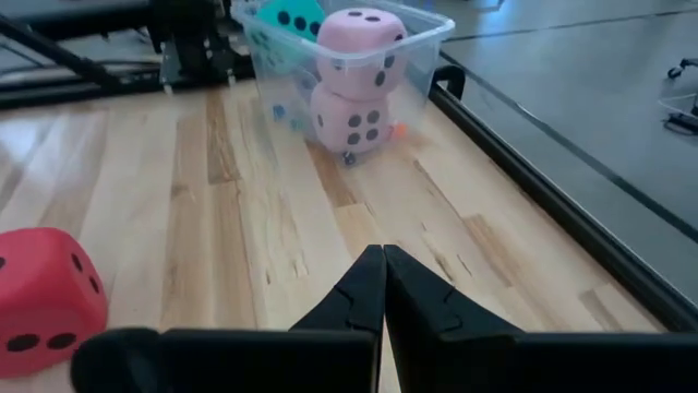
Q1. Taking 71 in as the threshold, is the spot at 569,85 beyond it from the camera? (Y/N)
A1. Y

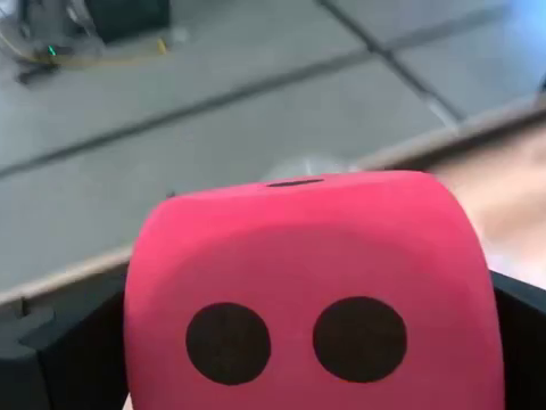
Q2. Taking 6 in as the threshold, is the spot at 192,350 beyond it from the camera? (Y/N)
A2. N

